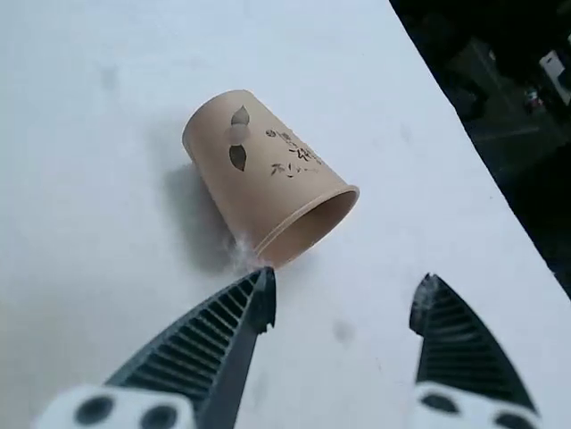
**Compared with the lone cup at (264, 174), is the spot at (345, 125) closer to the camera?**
no

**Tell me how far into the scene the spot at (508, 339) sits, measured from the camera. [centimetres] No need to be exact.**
Roughly 29 centimetres from the viewpoint.

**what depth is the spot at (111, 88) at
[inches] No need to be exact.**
About 9 inches from the camera.

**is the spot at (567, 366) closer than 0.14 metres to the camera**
no

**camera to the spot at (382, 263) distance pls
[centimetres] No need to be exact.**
It's about 27 centimetres away.

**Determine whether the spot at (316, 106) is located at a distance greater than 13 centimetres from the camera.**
yes

